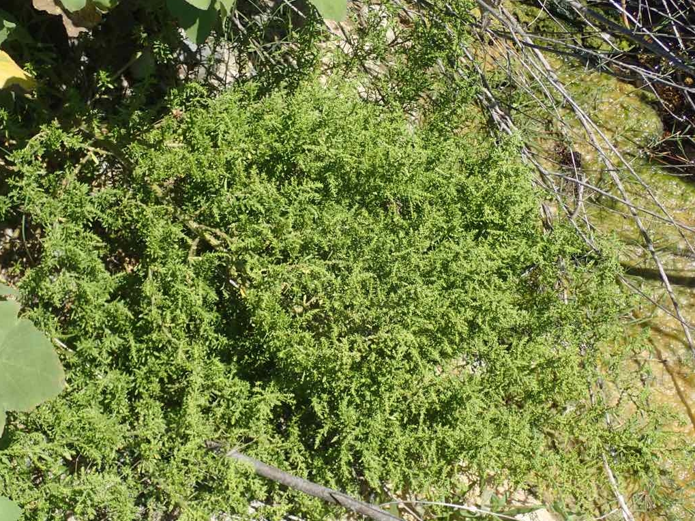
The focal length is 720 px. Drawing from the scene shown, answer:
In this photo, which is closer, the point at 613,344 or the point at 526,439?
the point at 526,439

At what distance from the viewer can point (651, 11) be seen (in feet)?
13.3

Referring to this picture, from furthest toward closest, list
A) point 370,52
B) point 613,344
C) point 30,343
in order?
point 613,344 → point 370,52 → point 30,343

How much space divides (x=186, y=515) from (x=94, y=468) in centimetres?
33

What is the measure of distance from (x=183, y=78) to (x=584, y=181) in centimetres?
186

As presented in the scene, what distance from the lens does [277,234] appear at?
2318mm

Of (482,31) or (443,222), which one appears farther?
(482,31)

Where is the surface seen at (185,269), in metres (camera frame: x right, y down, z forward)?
(-0.51, 0.03, 2.27)

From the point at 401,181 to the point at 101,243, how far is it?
102 cm

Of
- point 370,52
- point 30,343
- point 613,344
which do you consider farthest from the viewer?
point 613,344

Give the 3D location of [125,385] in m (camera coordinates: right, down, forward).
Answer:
(-0.70, 0.39, 2.26)

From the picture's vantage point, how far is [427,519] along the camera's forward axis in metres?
2.71

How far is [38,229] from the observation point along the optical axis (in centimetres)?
253

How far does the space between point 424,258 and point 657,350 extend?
1802mm

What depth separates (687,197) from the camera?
3.85m

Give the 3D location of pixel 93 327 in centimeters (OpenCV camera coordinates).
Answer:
(-81, 21, 229)

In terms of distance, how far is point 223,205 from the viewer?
2.29 metres

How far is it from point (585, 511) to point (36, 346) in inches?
83.0

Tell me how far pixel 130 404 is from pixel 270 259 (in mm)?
664

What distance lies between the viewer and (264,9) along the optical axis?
3072 mm

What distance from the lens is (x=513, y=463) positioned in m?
2.48

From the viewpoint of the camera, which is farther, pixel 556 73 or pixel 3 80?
pixel 556 73

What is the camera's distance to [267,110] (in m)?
2.46
